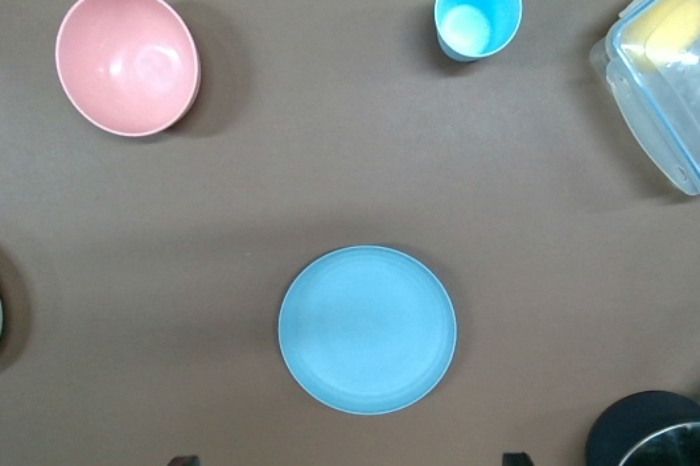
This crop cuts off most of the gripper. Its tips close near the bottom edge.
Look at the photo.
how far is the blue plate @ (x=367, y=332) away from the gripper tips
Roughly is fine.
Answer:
0.43 m
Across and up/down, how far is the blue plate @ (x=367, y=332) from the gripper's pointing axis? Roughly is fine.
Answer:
left: 0.01 m; down: 0.06 m
